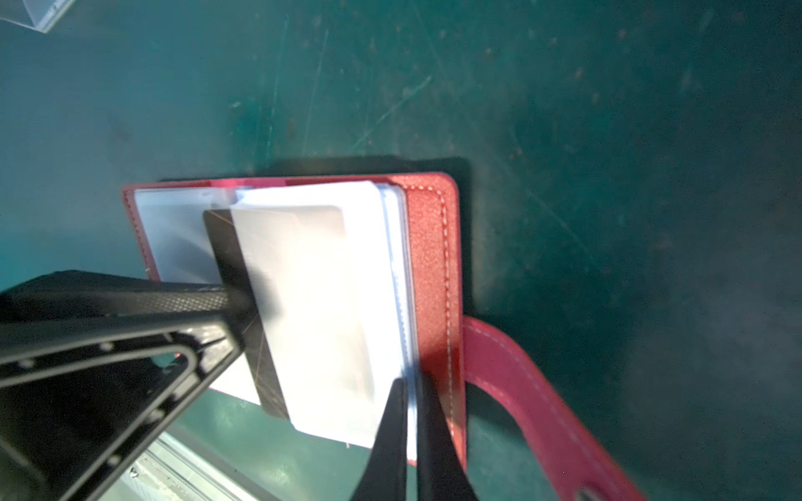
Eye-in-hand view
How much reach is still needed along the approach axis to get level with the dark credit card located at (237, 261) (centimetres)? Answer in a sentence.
To be level with the dark credit card located at (237, 261), the gripper must still advance 2.9 centimetres.

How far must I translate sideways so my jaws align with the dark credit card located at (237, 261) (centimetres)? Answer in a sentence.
Relative to the jaws, the side-to-side position of the dark credit card located at (237, 261) is 6.2 centimetres left.

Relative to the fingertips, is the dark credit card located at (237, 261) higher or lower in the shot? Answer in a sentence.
The dark credit card located at (237, 261) is higher in the shot.

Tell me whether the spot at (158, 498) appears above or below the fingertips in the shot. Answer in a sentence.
The spot at (158, 498) appears below the fingertips in the shot.

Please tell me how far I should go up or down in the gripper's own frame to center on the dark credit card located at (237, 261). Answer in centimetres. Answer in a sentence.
The up/down offset of the dark credit card located at (237, 261) from the tool axis, in the tool frame, is 3.4 centimetres up.

